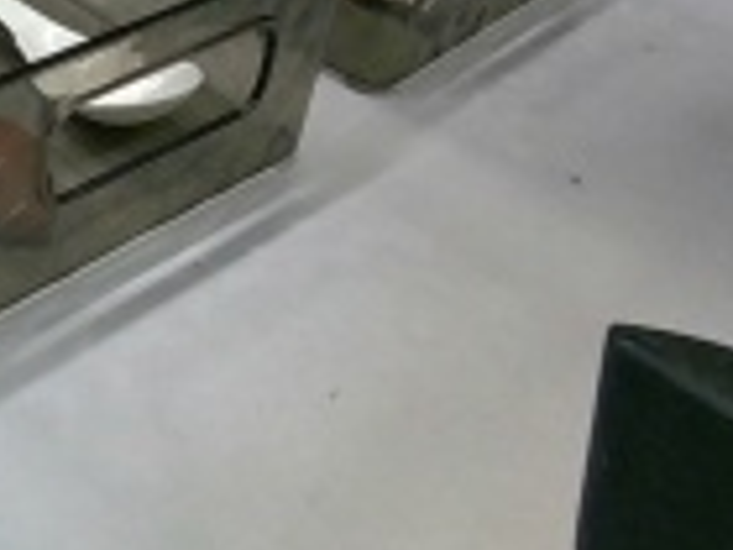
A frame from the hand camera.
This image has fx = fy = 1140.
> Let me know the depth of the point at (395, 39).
Approximately 0.401 m
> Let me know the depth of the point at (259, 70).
Approximately 0.332 m
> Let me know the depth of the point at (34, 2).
Approximately 0.404 m
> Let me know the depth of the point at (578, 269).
Approximately 0.367 m
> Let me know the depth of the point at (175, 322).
Approximately 0.306 m
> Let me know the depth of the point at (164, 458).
Approximately 0.271 m
